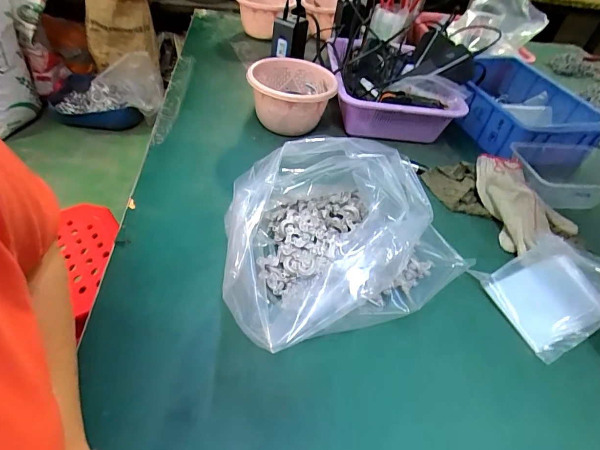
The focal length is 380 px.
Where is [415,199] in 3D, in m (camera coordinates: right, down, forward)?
(0.111, -0.024, 0.376)

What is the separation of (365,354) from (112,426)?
9.11 inches

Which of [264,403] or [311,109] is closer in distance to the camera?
[264,403]

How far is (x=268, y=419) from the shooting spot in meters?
0.331

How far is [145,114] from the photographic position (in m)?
1.928

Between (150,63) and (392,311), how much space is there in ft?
6.964

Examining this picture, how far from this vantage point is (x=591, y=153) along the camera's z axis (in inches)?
26.82

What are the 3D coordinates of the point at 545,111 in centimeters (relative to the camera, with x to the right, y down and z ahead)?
(38.6, -18.0, 62.3)

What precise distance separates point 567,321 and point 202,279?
405 mm

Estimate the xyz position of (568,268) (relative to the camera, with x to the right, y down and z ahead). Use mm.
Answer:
(321, 52, 475)

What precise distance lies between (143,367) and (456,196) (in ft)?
1.543

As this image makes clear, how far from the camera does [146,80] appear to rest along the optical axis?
6.528 feet

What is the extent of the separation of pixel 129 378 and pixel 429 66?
680mm

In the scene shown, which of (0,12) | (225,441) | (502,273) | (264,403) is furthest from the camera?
(0,12)

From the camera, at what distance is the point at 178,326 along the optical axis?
386 mm

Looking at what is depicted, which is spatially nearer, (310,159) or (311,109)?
(310,159)

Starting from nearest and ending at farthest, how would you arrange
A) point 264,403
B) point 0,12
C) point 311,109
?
point 264,403
point 311,109
point 0,12

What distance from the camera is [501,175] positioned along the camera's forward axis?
0.563 metres

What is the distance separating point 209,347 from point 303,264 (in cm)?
12.7

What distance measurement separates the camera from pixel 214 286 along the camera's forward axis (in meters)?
0.425

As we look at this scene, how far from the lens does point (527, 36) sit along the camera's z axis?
86.3cm

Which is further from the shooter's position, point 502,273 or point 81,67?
point 81,67

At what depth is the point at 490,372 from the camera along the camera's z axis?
1.294 feet
